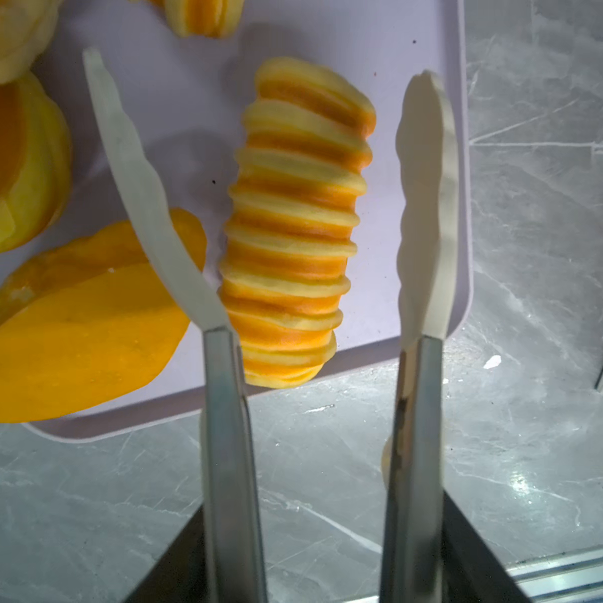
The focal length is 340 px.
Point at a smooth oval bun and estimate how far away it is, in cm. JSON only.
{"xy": [76, 334], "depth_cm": 13.5}
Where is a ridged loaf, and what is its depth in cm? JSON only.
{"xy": [294, 224], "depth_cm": 14.9}
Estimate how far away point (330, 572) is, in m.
0.268
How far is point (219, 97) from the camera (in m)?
0.164
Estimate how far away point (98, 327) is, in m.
0.135
